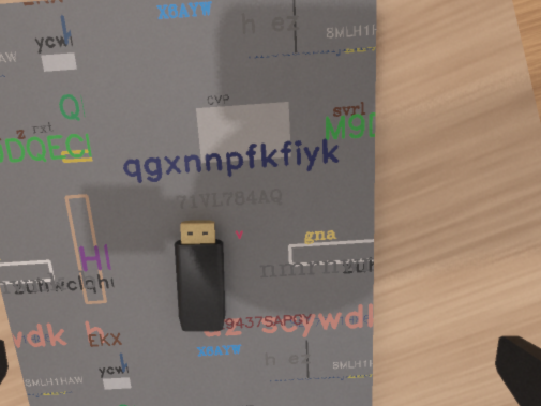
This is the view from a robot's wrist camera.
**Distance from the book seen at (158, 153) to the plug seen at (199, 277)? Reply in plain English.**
The straight-line distance between the plug seen at (199, 277) and the book seen at (158, 153) is 55 mm.

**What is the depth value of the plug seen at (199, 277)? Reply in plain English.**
The distance between the lens and the plug seen at (199, 277) is 186 mm.

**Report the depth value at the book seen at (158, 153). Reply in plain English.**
Measured from the camera, the book seen at (158, 153) is 177 mm away.

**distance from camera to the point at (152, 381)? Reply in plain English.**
From where the picture was taken, the point at (152, 381) is about 208 mm away.

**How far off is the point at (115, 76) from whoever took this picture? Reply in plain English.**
The z-distance from the camera to the point at (115, 76) is 168 mm.

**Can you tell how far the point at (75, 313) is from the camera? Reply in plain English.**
The camera sees the point at (75, 313) at a depth of 196 mm.

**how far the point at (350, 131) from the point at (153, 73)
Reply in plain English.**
The point at (350, 131) and the point at (153, 73) sit about 81 mm from each other.

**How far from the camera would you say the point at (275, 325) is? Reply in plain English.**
Seen from the camera, the point at (275, 325) lies at a depth of 202 mm.

